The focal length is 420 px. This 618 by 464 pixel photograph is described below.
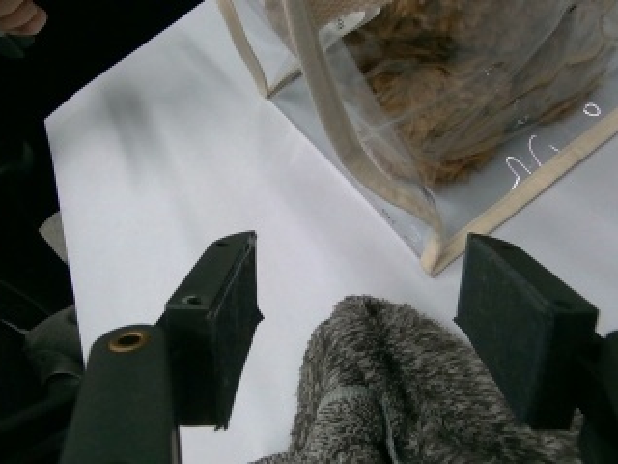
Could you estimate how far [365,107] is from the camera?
0.18 m

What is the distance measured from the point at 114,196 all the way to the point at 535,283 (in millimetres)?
396

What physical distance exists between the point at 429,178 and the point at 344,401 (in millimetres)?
133

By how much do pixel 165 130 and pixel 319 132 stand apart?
18.7 centimetres

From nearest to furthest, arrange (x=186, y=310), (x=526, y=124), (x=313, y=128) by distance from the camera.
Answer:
(x=186, y=310) < (x=526, y=124) < (x=313, y=128)

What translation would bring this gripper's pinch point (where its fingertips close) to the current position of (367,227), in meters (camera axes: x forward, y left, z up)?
(0.146, -0.025, 0.010)

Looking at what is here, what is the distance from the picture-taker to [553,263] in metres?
0.20

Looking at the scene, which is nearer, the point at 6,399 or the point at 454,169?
the point at 454,169

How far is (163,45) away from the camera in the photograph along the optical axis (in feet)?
1.84

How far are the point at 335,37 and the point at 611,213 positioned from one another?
0.16 meters

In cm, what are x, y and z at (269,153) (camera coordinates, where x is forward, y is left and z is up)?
(34.1, 3.2, 6.3)

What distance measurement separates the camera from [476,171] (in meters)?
0.25

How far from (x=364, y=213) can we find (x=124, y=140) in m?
0.31

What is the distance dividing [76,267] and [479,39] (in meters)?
0.35

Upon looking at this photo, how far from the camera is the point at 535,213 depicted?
21.7 cm

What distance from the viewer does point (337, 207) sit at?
27.8cm

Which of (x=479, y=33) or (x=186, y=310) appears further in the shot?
(x=479, y=33)

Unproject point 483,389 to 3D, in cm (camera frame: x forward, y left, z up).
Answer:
(15.6, -6.6, -6.0)

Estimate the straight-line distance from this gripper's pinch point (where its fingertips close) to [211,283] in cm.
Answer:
4.4

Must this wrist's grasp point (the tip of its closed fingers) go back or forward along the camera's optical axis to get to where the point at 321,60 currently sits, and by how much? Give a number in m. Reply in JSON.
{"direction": "forward", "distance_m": 0.025}

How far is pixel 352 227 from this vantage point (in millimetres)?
263

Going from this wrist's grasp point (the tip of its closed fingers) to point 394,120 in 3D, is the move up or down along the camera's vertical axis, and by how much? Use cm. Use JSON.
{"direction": "up", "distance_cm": 5.7}

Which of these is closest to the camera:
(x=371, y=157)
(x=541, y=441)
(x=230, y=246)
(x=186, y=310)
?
(x=186, y=310)

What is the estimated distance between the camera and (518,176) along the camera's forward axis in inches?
9.18

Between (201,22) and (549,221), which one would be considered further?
(201,22)

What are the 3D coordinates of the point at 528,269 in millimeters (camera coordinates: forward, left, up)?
(80, -42, -7)

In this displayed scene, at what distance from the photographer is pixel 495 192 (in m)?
0.23
